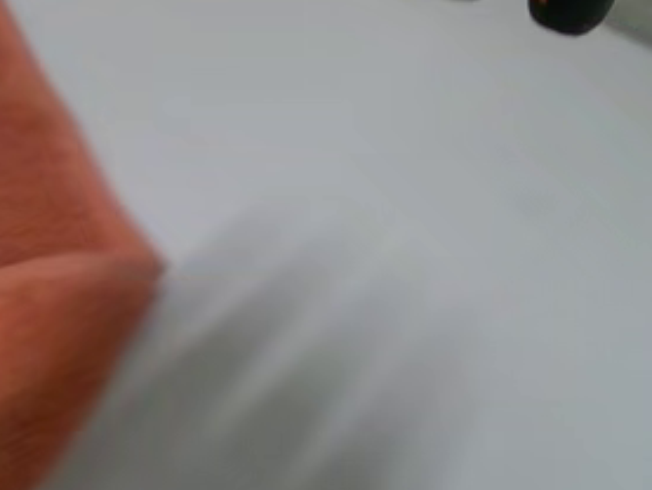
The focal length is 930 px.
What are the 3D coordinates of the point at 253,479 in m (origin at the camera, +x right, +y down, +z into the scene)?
(-0.026, 0.081, 0.322)

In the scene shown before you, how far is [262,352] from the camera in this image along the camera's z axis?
0.37 meters

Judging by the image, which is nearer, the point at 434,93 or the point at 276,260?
the point at 276,260

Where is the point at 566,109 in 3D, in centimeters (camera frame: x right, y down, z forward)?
(14.4, -8.3, 59.3)

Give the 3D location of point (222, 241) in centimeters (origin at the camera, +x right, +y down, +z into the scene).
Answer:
(-4.6, -0.2, 40.7)

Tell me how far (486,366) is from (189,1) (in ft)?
0.94

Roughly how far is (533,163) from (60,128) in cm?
26.1

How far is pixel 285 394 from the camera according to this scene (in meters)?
0.35

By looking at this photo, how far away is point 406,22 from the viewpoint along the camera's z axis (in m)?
0.61

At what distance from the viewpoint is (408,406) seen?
1.218 ft

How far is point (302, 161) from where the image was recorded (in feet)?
1.53

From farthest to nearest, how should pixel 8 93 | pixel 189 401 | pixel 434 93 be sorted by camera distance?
1. pixel 434 93
2. pixel 8 93
3. pixel 189 401

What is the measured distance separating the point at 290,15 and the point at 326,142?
0.13 m

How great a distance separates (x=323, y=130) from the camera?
49.3 cm

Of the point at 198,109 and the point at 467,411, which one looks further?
the point at 198,109

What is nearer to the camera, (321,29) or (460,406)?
(460,406)

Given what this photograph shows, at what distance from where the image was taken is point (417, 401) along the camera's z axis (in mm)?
375

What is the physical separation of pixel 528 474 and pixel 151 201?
193mm

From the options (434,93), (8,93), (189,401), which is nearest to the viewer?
(189,401)

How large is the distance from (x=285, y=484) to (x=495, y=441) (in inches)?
3.61

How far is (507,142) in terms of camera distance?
542mm

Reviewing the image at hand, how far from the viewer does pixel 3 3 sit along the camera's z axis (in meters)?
0.48

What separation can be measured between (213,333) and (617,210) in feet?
0.86
